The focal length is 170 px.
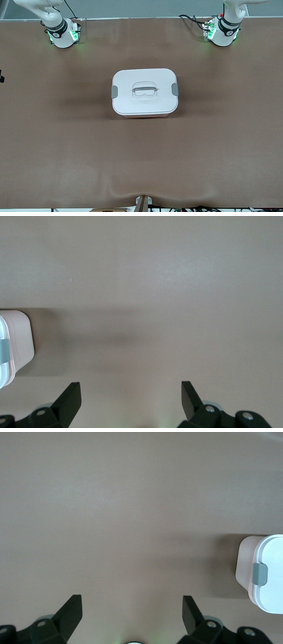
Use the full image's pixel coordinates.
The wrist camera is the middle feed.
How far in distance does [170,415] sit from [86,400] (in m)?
0.337

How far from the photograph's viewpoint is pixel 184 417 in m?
0.663

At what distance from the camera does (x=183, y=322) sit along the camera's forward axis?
1.917 feet

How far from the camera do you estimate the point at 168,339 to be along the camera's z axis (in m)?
0.600

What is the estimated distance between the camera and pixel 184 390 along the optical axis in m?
0.161

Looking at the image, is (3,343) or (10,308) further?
(10,308)

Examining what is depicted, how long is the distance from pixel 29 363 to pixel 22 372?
5.2cm

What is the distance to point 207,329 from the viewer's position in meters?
0.585

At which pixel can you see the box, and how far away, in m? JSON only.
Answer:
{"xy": [17, 344], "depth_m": 0.527}

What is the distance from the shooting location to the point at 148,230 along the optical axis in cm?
53.0

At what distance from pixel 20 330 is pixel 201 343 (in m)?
0.603

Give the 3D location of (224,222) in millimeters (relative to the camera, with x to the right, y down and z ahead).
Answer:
(250, -304, 514)

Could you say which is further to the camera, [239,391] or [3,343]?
[239,391]

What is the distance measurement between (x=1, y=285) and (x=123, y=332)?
17.81 inches

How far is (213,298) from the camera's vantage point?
0.563 meters

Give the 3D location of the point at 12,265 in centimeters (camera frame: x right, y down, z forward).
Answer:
(-43.9, -19.3, 57.3)

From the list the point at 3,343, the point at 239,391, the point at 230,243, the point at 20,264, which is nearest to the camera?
the point at 3,343

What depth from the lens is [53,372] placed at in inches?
25.60
